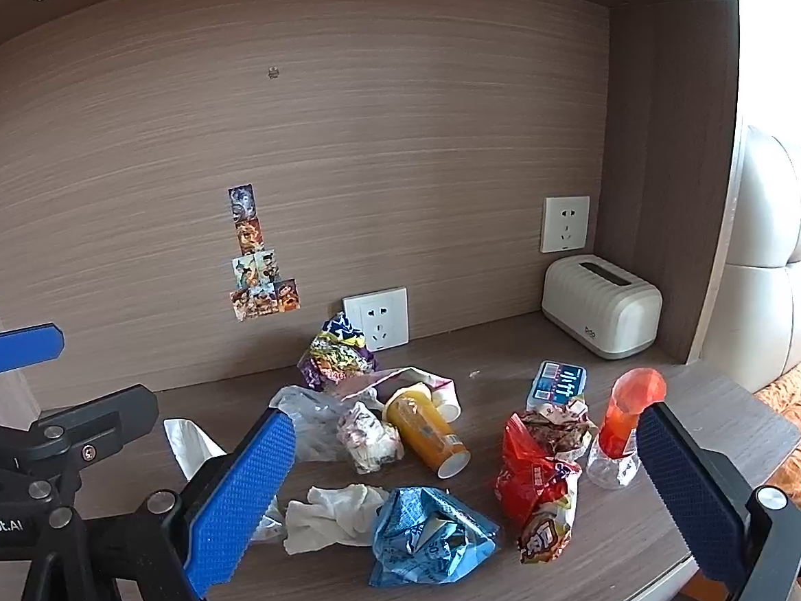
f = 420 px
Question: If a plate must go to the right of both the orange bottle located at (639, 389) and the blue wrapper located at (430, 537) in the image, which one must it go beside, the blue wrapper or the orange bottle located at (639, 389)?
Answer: the orange bottle

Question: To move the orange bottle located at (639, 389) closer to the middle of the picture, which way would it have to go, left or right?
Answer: left

